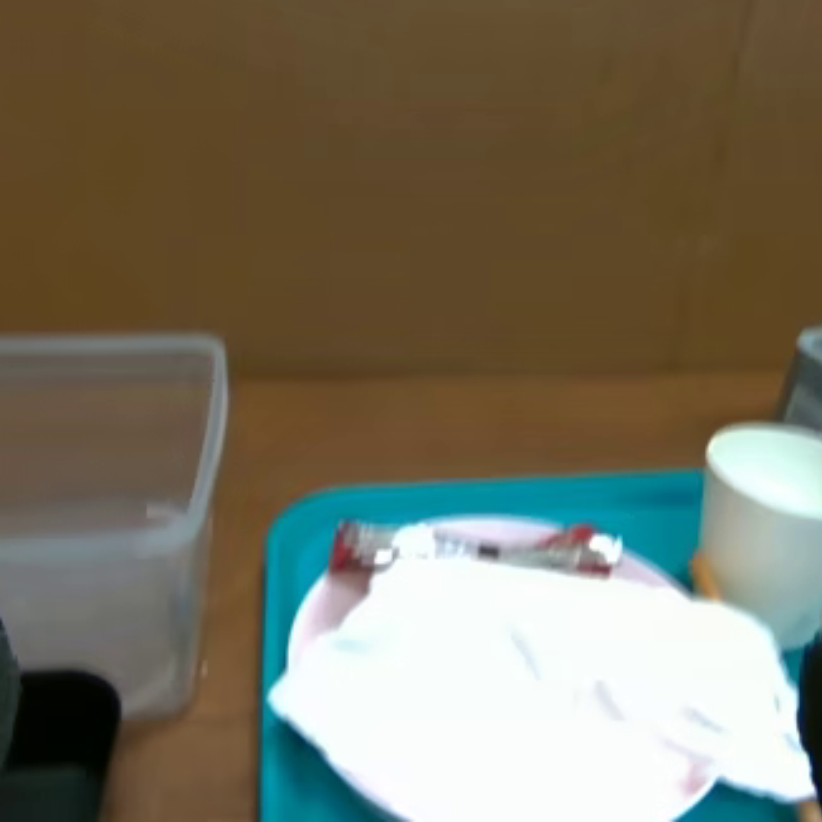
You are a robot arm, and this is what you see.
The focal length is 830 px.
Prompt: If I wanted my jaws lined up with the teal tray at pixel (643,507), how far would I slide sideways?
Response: Right: 13.7 cm.

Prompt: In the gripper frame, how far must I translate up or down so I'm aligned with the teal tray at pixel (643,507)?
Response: Down: 21.6 cm.

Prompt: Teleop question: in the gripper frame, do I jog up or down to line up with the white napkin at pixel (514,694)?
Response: Down.

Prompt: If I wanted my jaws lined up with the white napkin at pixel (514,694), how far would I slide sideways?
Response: Right: 3.9 cm.

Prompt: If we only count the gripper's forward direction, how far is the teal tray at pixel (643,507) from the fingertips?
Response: 33.1 cm.

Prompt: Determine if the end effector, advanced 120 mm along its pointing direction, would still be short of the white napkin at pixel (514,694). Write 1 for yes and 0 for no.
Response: 1

